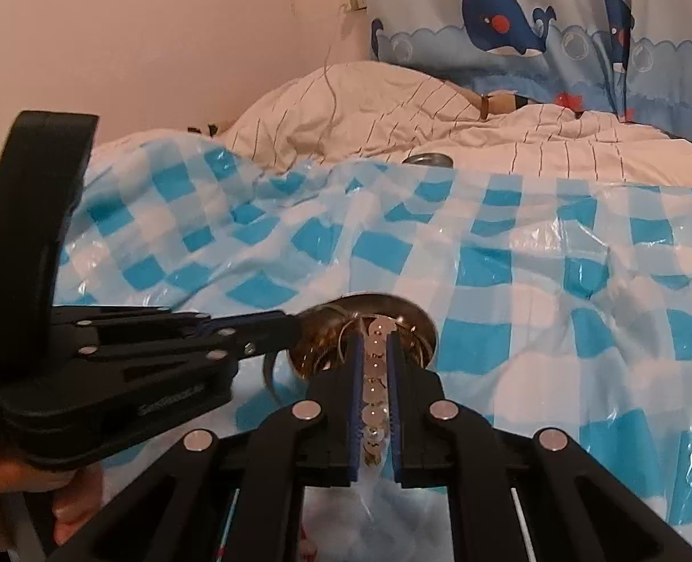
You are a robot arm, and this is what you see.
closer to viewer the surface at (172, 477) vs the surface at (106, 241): surface at (172, 477)
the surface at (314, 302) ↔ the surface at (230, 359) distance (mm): 211
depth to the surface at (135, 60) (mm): 635
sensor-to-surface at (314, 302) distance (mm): 331
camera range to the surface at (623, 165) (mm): 452
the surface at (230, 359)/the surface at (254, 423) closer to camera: surface at (230, 359)
